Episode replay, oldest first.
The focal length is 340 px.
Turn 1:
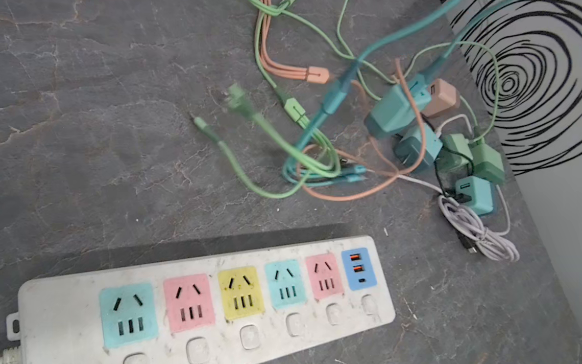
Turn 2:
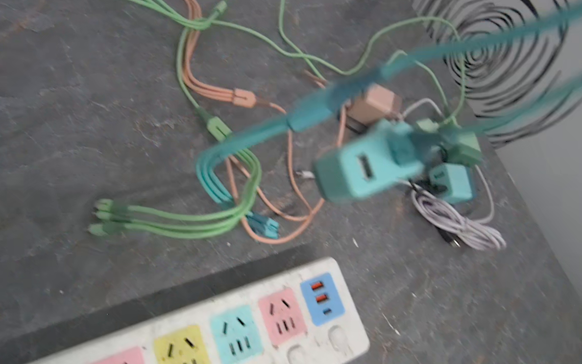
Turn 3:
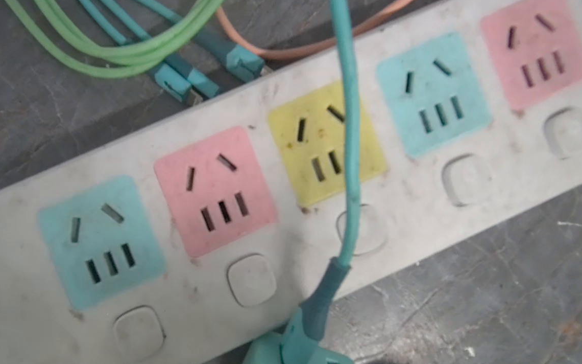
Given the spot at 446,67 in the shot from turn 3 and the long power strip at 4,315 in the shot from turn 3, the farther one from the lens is the spot at 446,67 in the shot from turn 3.
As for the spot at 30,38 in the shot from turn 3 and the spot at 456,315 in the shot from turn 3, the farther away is the spot at 456,315 in the shot from turn 3.
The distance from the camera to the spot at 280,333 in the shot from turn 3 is 11.7 centimeters.
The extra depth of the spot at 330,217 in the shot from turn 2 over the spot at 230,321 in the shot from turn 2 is 13.5 centimeters.
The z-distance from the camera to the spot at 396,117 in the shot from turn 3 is 13.5 centimeters.
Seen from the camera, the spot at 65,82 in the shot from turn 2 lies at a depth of 27.1 centimeters.
